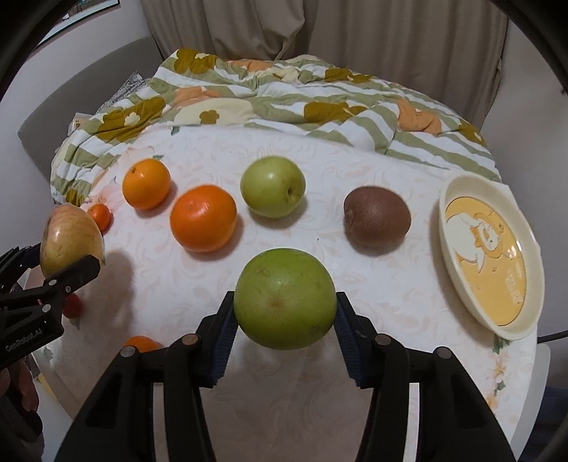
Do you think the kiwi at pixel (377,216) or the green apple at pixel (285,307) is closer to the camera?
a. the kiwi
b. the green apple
b
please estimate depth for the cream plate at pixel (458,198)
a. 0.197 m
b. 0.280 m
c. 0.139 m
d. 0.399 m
a
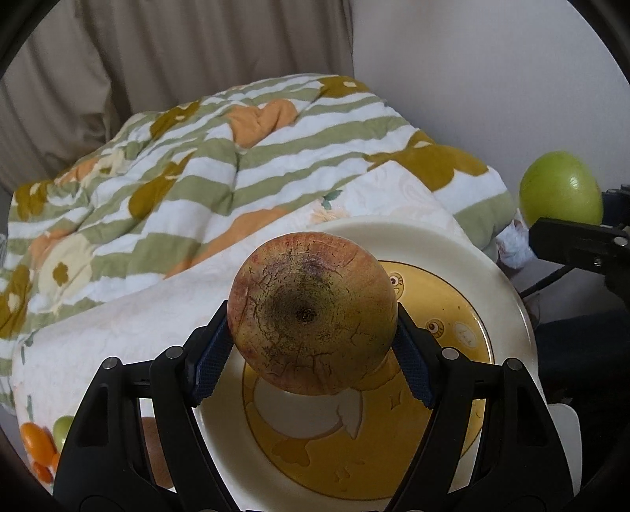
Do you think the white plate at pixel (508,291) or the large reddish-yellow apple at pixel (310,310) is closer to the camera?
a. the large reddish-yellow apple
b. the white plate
a
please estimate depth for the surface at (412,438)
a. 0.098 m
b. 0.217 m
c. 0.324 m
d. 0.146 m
a
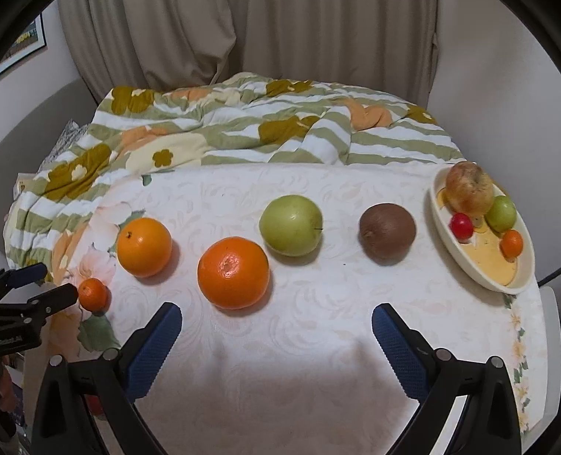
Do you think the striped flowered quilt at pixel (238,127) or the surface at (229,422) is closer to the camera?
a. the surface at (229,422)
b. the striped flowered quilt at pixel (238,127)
a
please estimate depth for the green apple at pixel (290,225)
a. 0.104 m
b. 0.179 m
b
